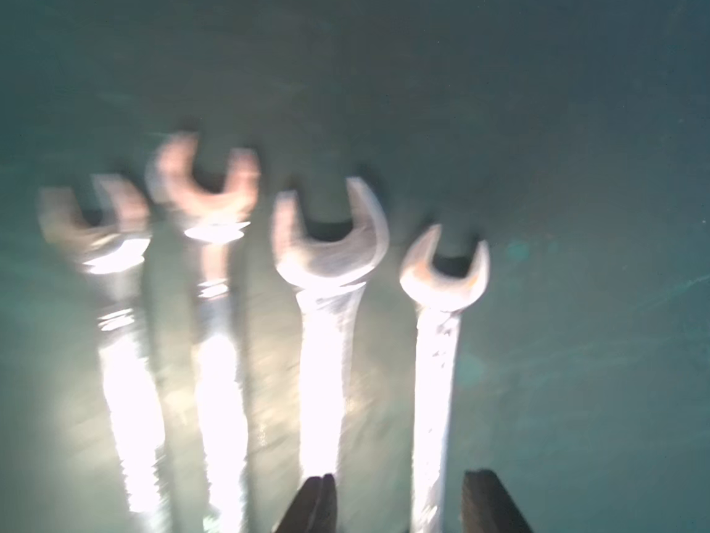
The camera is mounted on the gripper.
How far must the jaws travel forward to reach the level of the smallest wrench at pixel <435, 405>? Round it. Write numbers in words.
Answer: six centimetres
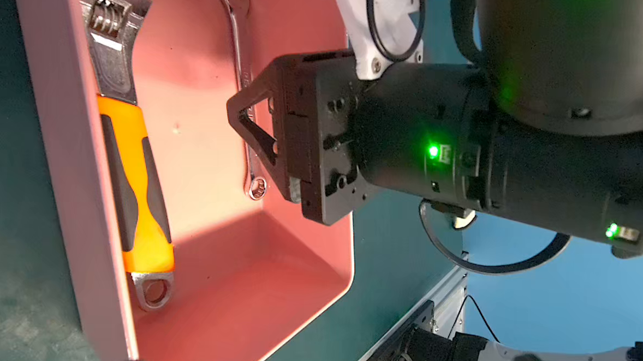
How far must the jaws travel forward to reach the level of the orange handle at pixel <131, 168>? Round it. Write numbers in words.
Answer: eleven centimetres
